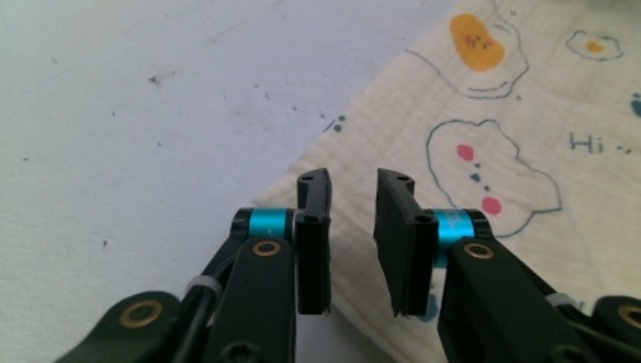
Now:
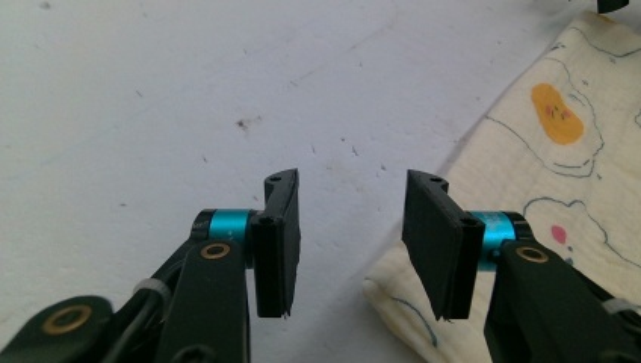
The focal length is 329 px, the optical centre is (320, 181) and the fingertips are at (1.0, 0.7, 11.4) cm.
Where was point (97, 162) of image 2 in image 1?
[4, 123]
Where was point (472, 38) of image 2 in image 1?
out of view
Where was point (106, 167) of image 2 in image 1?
[13, 127]
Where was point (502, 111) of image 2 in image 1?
[418, 43]
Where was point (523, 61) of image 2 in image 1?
out of view
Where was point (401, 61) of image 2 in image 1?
[325, 11]
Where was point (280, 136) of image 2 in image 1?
[192, 88]
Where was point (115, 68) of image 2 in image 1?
[32, 40]
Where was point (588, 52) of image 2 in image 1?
out of view
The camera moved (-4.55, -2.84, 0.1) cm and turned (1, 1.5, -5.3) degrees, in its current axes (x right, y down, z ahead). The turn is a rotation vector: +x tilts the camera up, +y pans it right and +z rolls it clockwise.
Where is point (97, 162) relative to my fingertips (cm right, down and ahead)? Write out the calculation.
In image 1: (4, 123)
Lens distortion: small
Corrected for the turn = (4, 123) rotated by (-1, -1.5, 5.3) degrees = (-5, 98)
Parallax in x = -5 − 97 = -102 px
Pixels from centre = -5 − 320 = -325 px
Depth = (focal length × move right − pixels from centre × move ahead) / parallax = (329 × (-4.55) − (-325) × 0.1) / (-102) = (-1496.95 − (-32.5)) / (-102) = -1464.45 / (-102) = 14.4 cm
Right of the camera = (x − centre x) × depth / focal length = (97 − 320) × 14.4 / 329 = -9.8 cm
Down from the camera = (y − centre y) × depth / focal length = (162 − 181) × 14.4 / 329 = -0.8 cm
From the fingertips = (right, down, depth) − fingertips = (-9.8, -0.8, 14.4) − (1.0, 0.7, 11.4) = (-10.8, -1.5, 3.0) cm
If I closed now, would that point be between the fingertips? no
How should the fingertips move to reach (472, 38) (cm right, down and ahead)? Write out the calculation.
In image 1: out of view, so can't triangulate
Depth ≈ 23.4 cm
Right of the camera ≈ 10.9 cm
Down from the camera ≈ -10.3 cm
From the fingertips = (right, down, depth) − fingertips = (10.9, -10.3, 23.4) − (1.0, 0.7, 11.4) = (9.9, -11.0, 12.0) cm
If I closed now, would that point be between the fingertips? no
